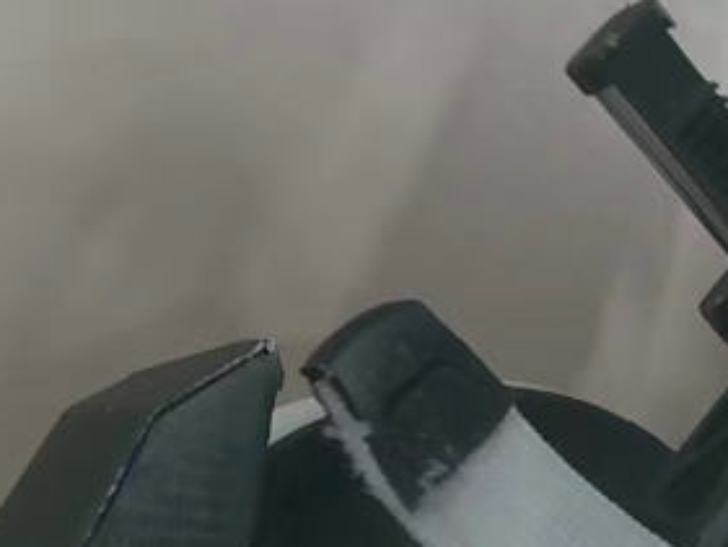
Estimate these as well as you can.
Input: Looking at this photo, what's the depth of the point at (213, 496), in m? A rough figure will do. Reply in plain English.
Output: Its depth is about 0.08 meters.
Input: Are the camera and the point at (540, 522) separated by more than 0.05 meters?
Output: yep
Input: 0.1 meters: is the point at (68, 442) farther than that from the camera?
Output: nope
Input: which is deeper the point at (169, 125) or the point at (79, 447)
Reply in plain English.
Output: The point at (169, 125).
